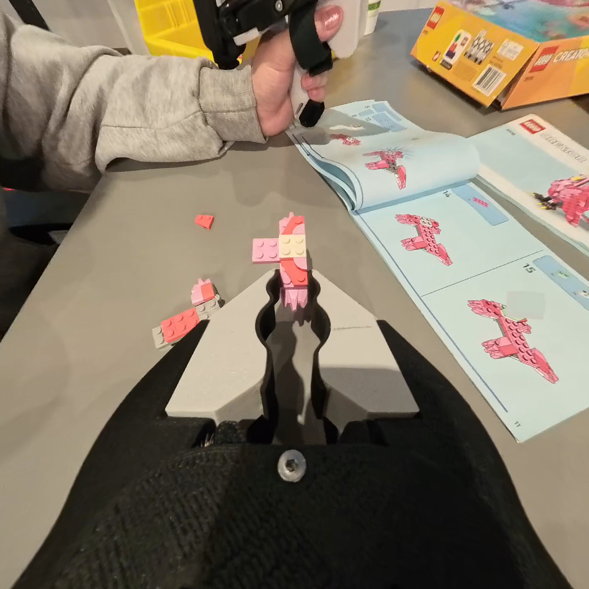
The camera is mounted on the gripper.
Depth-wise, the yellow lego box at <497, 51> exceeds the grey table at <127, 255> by 7 cm.
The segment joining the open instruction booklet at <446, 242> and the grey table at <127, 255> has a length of 27 cm.
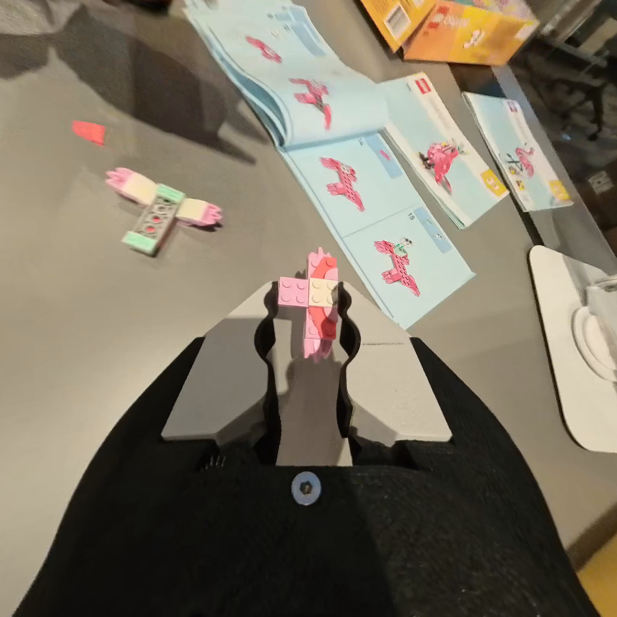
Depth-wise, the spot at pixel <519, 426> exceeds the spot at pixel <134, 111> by 3 cm.
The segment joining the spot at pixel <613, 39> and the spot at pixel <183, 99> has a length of 466 cm.
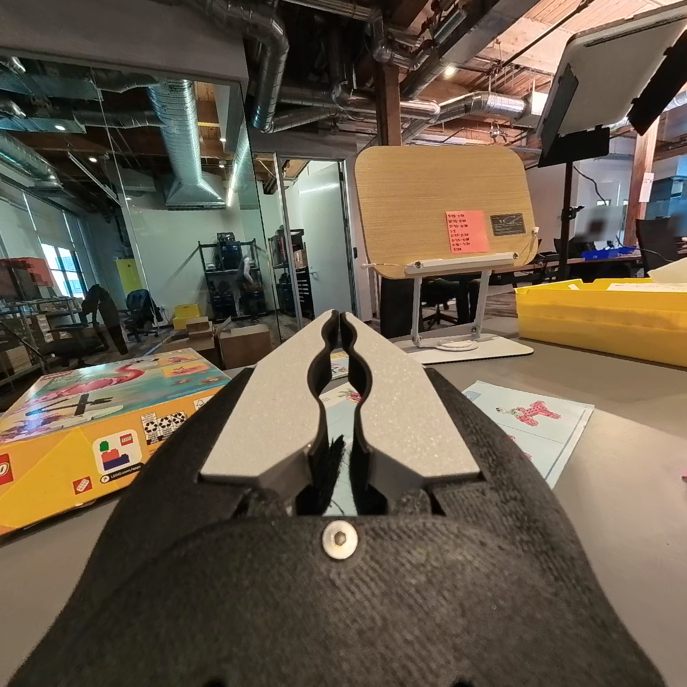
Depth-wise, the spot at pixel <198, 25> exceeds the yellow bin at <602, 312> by 164 cm.
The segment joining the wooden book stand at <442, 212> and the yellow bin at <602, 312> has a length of 30 cm.
